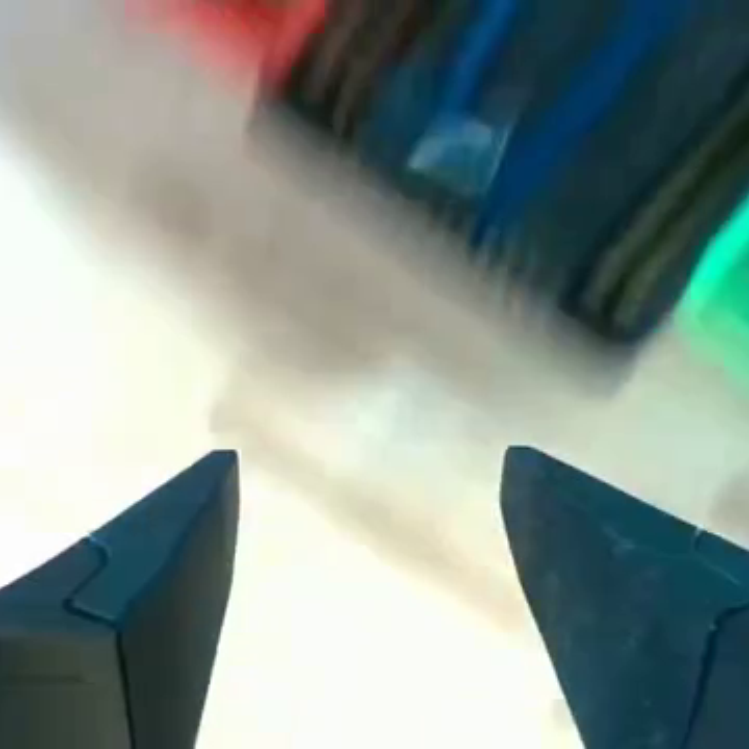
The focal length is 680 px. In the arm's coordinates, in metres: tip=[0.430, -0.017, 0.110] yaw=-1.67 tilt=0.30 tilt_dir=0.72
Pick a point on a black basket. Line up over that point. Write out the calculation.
Black basket: at (492, 127)
Where the gripper would land: (431, 379)
Gap right in the picture ≈ 0.016 m
Gap up in the picture ≈ 0.076 m
Picture right, in the arm's axes = (cos(yaw), sin(yaw)) = (cos(-1.67), sin(-1.67)) = (-0.099, -0.995)
Picture up, in the arm's axes = (-sin(yaw), cos(yaw)) = (0.995, -0.099)
Move = gap right × picture right + gap up × picture up = 0.016 × (-0.099, -0.995) + 0.076 × (0.995, -0.099) = (0.074, -0.023) m
New position = tip + move = (0.430, -0.017) + (0.074, -0.023) = (0.504, -0.040) m
Length of the move = √(0.074² + (-0.023)²) = 0.077 m
Lined up before moving (within 0.02 m)? 0.077 ≥ 0.02, so no
